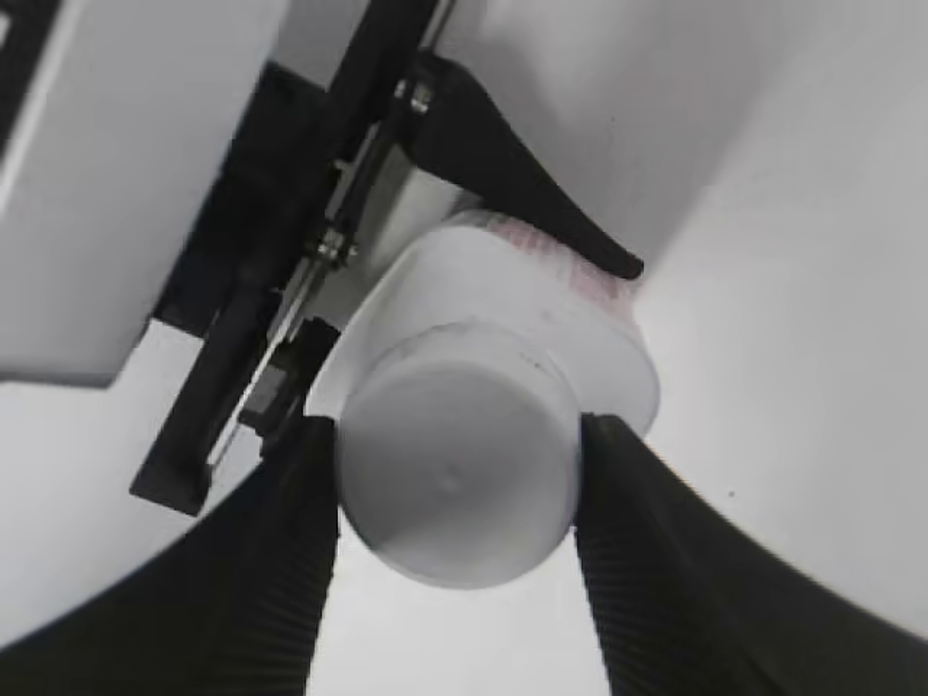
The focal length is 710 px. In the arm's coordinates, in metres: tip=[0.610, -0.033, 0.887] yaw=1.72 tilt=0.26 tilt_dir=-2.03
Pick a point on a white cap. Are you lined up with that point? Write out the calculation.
White cap: at (453, 471)
Going straight down, the gripper lands at: (461, 470)
Gap right in the picture ≈ 0.002 m
Gap up in the picture ≈ 0.007 m
Picture right, in the arm's axes = (cos(yaw), sin(yaw)) = (cos(1.72), sin(1.72)) = (-0.149, 0.989)
Picture up, in the arm's axes = (-sin(yaw), cos(yaw)) = (-0.989, -0.149)
Move = gap right × picture right + gap up × picture up = 0.002 × (-0.149, 0.989) + 0.007 × (-0.989, -0.149) = (-0.007, 0.001) m
New position = tip + move = (0.610, -0.033) + (-0.007, 0.001) = (0.603, -0.032) m
Length of the move = √((-0.007)² + 0.001²) = 0.007 m
Lined up (within 0.02 m)? 0.007 < 0.02, so yes
